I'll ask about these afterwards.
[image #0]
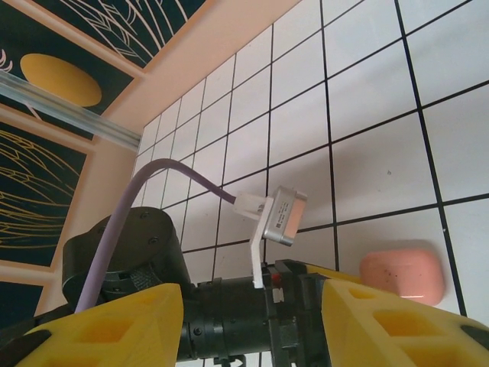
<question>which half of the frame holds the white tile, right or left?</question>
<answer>right</answer>
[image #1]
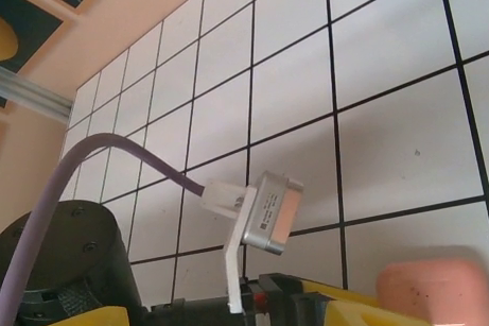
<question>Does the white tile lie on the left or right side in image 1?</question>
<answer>right</answer>
